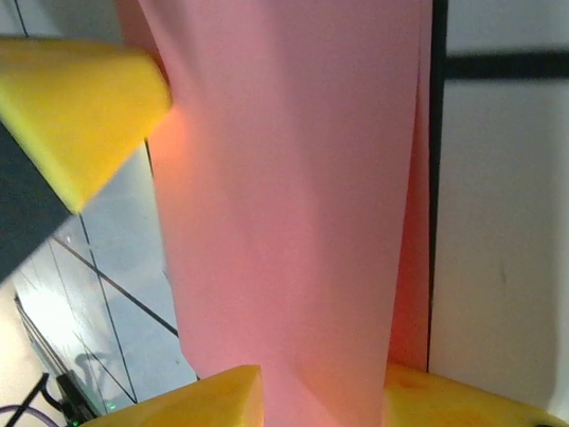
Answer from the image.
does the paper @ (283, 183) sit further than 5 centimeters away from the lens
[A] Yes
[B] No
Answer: A
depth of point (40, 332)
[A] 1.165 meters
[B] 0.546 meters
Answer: B
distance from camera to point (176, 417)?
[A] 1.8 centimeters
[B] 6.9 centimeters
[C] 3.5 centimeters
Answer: B
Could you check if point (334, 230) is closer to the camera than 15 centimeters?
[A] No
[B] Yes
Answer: B
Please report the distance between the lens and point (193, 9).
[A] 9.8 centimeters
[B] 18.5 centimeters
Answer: A
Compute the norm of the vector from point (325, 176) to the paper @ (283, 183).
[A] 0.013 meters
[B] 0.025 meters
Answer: A
